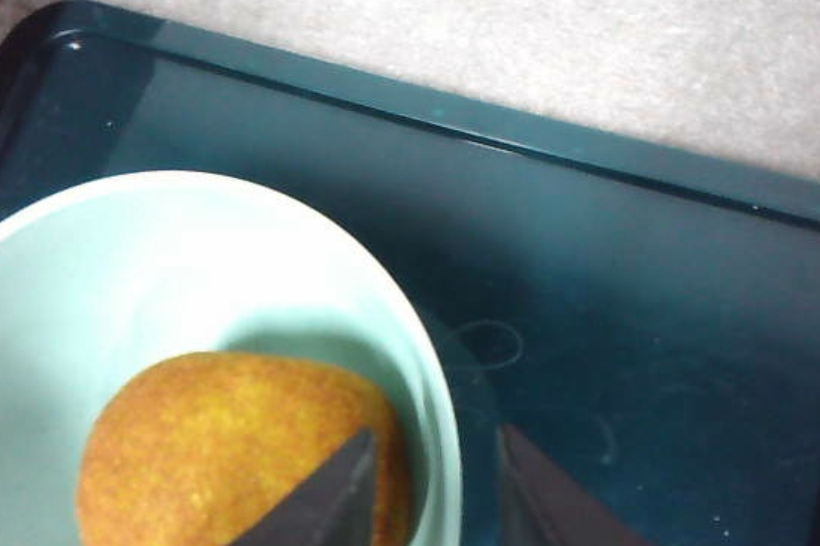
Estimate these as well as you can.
Prompt: Estimate the straight-line distance from the gripper tips to the bowl seen at column 121, row 275.
Response: 0.083 m

Prompt: How far is the golden fruit seen at column 226, row 470 laterally from where the fingertips are?
Response: 0.037 m left

Prompt: Tell me the distance from the viewpoint to the golden fruit seen at column 226, row 470.
Response: 0.117 m

